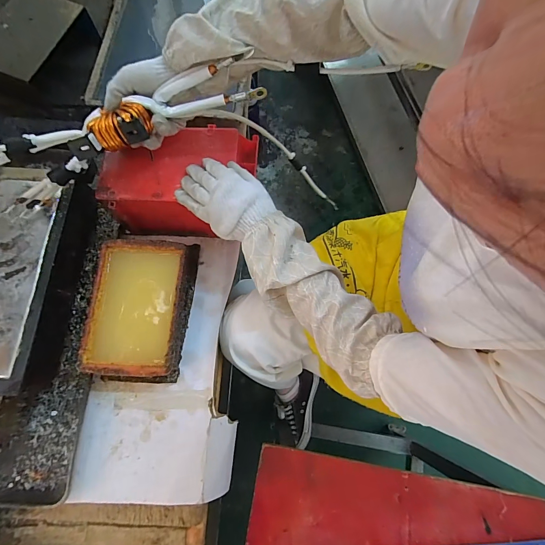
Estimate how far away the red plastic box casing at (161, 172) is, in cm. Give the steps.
Opposite edges: (98, 173), (256, 173)
True span ≈ 26.5 cm
Apparent span = 256 - 98 = 158 px
Focal length ≈ 310 px
Distance from the camera = focal length * true span / apparent span = 310 * 26.5 / 158 = 52.0 cm
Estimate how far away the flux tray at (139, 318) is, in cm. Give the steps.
Opposite edges: (154, 240), (127, 381)
True span ≈ 22.8 cm
Apparent span = sqrt((154 - 127)^2 + (381 - 240)^2) = 144 px
Distance from the camera = focal length * true span / apparent span = 310 * 22.8 / 144 = 49.1 cm
